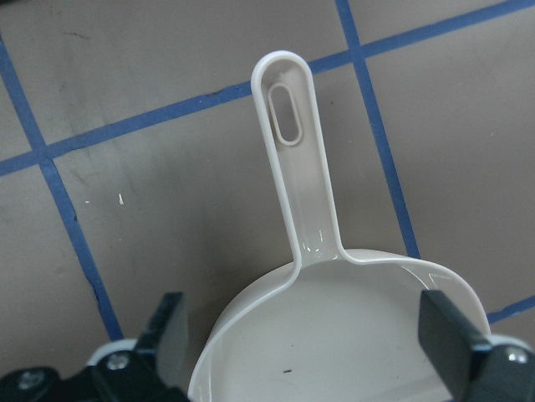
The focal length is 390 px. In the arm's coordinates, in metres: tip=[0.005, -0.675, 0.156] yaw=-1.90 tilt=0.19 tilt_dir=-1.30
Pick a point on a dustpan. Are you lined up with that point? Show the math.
Dustpan: pixel (323, 328)
Spot straight below the gripper: (264, 233)
Gap right in the picture ≈ 0.044 m
Gap up in the picture ≈ -0.077 m
Picture right, in the arm's axes = (cos(yaw), sin(yaw)) = (cos(-1.90), sin(-1.90)) = (-0.323, -0.946)
Picture up, in the arm's axes = (-sin(yaw), cos(yaw)) = (0.946, -0.323)
Move = gap right · picture right + gap up · picture up = 0.044 · (-0.323, -0.946) + (-0.077) · (0.946, -0.323) = (-0.087, -0.017) m
Target = tip + move = (0.005, -0.675) + (-0.087, -0.017) = (-0.082, -0.692) m
Distance to move = √((-0.087)² + (-0.017)²) = 0.089 m
Lined up (within 0.02 m)? 0.089 ≥ 0.02, so no
